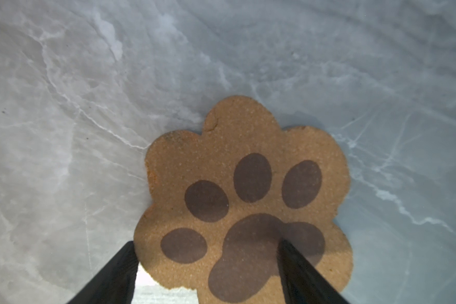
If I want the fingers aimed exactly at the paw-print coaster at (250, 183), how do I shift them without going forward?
0.022 metres to the right; 0.031 metres up
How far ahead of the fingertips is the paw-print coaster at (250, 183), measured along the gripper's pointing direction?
0.013 metres
